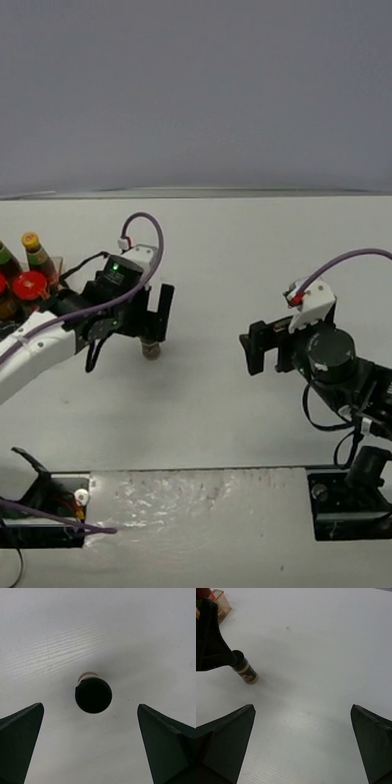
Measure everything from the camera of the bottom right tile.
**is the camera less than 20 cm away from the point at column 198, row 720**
No

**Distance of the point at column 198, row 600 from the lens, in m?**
The depth is 0.471 m.

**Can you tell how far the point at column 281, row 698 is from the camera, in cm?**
Around 40.8 cm.

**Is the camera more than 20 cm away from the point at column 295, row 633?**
Yes

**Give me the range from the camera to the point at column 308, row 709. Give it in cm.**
About 38.8 cm.

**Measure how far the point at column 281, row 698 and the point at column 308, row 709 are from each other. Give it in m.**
It comes to 0.074 m.

